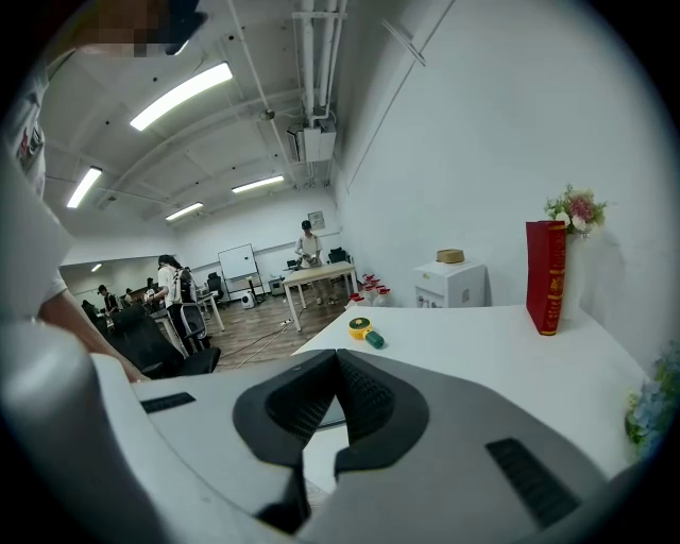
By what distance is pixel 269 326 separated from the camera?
2.65 m

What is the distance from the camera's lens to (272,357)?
5.634ft

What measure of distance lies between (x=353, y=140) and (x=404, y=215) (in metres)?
1.68

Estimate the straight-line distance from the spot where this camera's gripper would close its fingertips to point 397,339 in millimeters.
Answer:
405

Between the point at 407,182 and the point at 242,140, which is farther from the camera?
the point at 242,140

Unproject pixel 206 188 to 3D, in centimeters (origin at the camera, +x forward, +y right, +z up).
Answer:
(337.5, -355.3, 218.7)

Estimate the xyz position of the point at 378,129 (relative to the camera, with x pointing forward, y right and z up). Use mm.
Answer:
(1304, 424, 1429)

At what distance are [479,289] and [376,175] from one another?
1.62 m

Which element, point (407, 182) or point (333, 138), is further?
point (333, 138)

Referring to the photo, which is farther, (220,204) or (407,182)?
(220,204)

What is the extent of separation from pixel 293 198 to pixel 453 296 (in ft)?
16.70

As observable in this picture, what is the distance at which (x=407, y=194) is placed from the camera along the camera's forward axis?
123.8 cm

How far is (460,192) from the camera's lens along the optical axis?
28.08 inches

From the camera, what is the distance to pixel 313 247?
10.419 ft

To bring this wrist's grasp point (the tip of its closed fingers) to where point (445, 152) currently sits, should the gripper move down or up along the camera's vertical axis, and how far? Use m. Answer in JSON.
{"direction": "up", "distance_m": 0.731}

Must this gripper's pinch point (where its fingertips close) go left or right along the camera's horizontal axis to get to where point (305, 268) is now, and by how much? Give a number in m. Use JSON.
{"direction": "left", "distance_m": 0.615}

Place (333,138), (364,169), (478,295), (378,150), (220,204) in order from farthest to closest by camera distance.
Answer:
(220,204) > (333,138) > (364,169) > (378,150) > (478,295)

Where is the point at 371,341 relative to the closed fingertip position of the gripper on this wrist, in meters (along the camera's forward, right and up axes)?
(0.321, 0.104, -0.154)

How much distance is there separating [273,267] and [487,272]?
5.12 m

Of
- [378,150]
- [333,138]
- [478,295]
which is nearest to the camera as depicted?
[478,295]

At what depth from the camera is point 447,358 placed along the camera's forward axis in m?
0.30

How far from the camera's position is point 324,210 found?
493.7 cm

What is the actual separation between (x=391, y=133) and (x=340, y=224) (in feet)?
12.18

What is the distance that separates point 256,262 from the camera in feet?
15.87

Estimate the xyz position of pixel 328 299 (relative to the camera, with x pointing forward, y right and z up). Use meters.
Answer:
(3.378, -0.180, -0.648)

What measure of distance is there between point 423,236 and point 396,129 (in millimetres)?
941

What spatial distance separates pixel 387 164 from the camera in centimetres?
140.7
